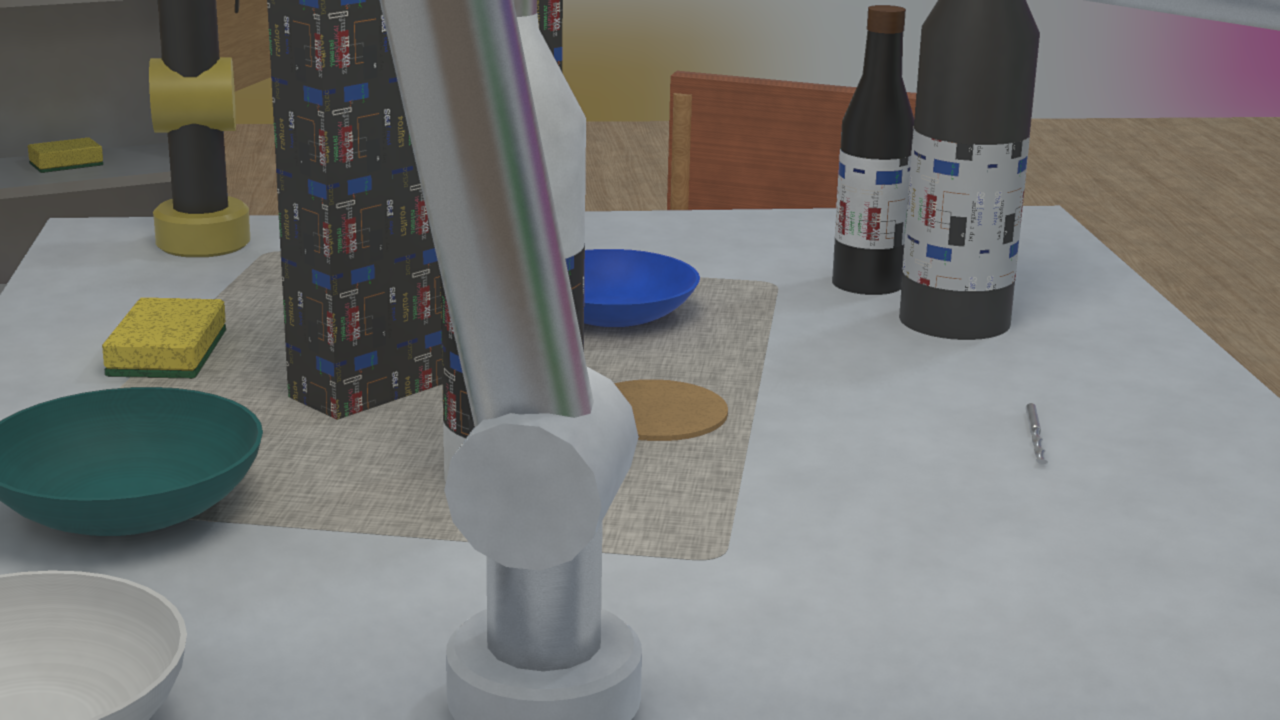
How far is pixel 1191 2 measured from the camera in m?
0.73

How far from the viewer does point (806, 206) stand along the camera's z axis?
2.69 metres

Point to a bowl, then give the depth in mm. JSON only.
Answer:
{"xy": [124, 458], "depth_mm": 1156}

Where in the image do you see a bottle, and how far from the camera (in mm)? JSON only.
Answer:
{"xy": [875, 165], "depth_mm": 1469}

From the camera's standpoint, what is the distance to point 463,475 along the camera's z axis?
835mm

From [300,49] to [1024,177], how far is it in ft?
1.84

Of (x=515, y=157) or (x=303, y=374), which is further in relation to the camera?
(x=303, y=374)

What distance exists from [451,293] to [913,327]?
2.219ft

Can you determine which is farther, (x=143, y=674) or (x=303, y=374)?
(x=303, y=374)

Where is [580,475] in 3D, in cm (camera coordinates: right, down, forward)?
(-2.7, 5.2, 82.2)

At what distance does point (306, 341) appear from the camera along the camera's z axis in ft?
4.08

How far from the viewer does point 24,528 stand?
1083mm

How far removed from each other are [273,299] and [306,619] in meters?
0.53

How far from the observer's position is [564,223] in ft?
3.53

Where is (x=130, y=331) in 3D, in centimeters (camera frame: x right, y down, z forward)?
(-36.8, -2.1, 132.0)

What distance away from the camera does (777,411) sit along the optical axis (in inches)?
50.16

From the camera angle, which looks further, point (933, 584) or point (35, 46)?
point (35, 46)

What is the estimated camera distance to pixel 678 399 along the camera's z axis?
1.28m

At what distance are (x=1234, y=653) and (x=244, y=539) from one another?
0.56 meters
